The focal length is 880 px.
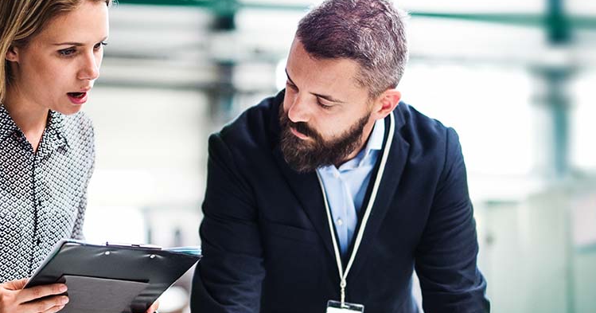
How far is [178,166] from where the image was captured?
349 inches

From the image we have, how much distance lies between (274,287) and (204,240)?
0.16 meters

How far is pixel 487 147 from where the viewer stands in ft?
29.1

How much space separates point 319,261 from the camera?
161cm

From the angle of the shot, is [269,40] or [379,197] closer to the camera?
[379,197]

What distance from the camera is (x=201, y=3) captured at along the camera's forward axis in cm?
848

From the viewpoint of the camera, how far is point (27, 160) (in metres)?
1.36

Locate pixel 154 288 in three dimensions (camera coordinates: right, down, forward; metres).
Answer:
(-0.22, 0.21, 1.37)

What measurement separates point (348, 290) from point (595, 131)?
25.9ft

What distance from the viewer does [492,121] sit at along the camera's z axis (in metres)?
8.95

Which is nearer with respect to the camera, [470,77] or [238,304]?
[238,304]

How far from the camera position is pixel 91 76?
1.36 m

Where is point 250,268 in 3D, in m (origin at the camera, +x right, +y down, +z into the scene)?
(-0.08, 0.20, 1.56)

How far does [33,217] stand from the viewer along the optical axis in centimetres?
135

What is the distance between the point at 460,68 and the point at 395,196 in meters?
7.36

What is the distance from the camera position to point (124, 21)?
27.5ft

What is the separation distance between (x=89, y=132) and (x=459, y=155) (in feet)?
2.26

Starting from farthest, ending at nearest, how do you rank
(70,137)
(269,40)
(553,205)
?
(269,40)
(553,205)
(70,137)

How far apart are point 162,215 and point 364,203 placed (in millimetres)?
8063

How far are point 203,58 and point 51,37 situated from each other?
7115 mm

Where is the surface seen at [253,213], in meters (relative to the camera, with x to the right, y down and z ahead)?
(-0.08, 0.10, 1.59)

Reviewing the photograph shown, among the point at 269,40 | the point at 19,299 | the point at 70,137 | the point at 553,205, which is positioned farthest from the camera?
the point at 269,40

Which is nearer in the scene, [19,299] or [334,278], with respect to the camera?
[19,299]
